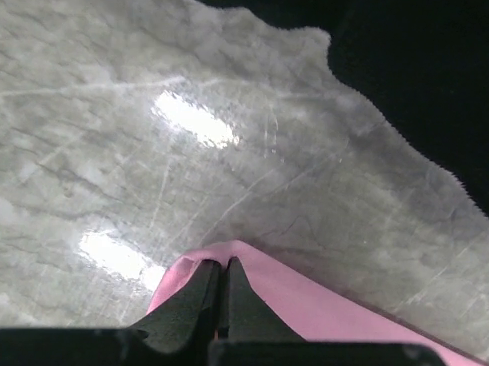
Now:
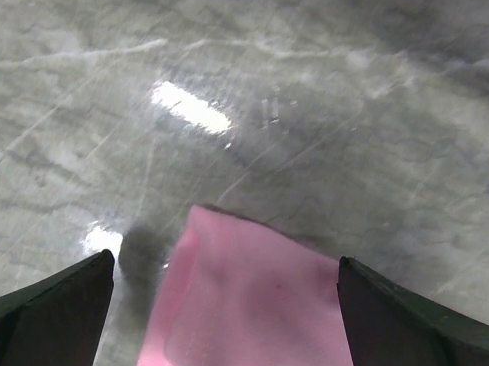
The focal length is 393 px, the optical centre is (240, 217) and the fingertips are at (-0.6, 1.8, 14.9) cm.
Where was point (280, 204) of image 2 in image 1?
[275, 221]
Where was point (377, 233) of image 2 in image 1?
[357, 249]
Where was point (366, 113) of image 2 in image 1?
[351, 147]
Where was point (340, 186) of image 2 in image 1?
[327, 208]
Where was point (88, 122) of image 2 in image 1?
[113, 143]
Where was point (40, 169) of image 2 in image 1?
[69, 182]
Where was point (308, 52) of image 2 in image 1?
[304, 94]
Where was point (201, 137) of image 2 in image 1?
[210, 161]
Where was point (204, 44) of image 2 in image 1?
[216, 83]
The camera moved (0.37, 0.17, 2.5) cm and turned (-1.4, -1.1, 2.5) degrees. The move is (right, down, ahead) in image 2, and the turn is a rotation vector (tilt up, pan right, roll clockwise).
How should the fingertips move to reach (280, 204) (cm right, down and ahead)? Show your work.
Same point in image 1: (275, 221)
Lens distortion: small
Corrected for the turn = (275, 221) rotated by (1.4, 1.1, -2.5) degrees = (283, 210)
Disparity in y = 210 - 204 = 6 px, too small to triangulate
Estimated depth: about 15.4 cm
Right of the camera = (x - centre x) * depth / focal length = (280 - 240) * 15.4 / 393 = 1.6 cm
Down from the camera = (y - centre y) * depth / focal length = (204 - 217) * 15.4 / 393 = -0.5 cm
From the fingertips = (right, down, depth) - fingertips = (1.6, -0.5, 15.4) - (-0.6, 1.8, 14.9) = (2.2, -2.3, 0.5) cm
Would the fingertips close on that exact spot? no
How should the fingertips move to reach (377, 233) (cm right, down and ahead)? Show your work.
Same point in image 1: (357, 249)
Lens distortion: small
Corrected for the turn = (357, 249) rotated by (1.4, 1.1, -2.5) degrees = (366, 234)
Disparity in x = 366 - 377 = -11 px
Pixels from centre = 366 - 240 = 126 px
Depth = (focal length * move right - pixels from centre * move ahead) / disparity = (393 * 0.37 - 126 * 2.5) / (-11) = (145.41 - 315) / (-11) = -169.59 / (-11) = 15.4 cm
Right of the camera = (x - centre x) * depth / focal length = (377 - 240) * 15.4 / 393 = 5.4 cm
Down from the camera = (y - centre y) * depth / focal length = (233 - 217) * 15.4 / 393 = 0.6 cm
From the fingertips = (right, down, depth) - fingertips = (5.4, 0.6, 15.4) - (-0.6, 1.8, 14.9) = (6.0, -1.2, 0.5) cm
Would the fingertips close on that exact spot? no
